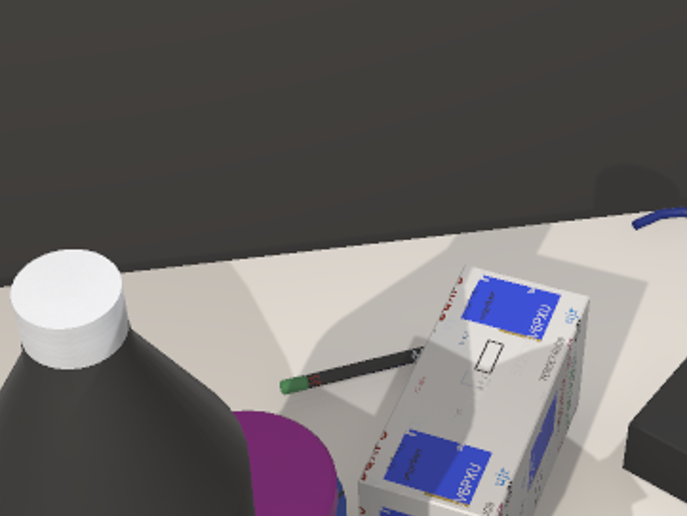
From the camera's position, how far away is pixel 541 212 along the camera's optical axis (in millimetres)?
1292

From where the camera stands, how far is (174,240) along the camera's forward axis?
1.263 metres

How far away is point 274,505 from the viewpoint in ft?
2.232

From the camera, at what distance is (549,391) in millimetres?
752

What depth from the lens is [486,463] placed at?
72.5 cm

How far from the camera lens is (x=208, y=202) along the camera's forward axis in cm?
124.2

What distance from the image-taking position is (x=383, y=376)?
86.1 cm

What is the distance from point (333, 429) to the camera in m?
0.838

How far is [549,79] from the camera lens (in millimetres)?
1205

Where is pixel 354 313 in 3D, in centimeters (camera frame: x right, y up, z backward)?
(0.6, -2.8, -89.2)
